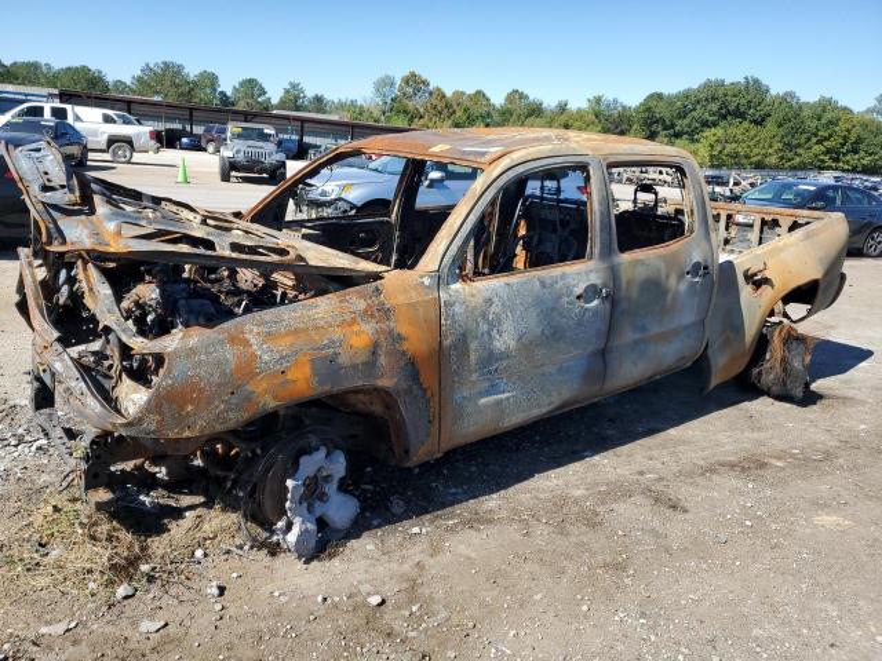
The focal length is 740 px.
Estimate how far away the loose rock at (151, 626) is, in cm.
282.2
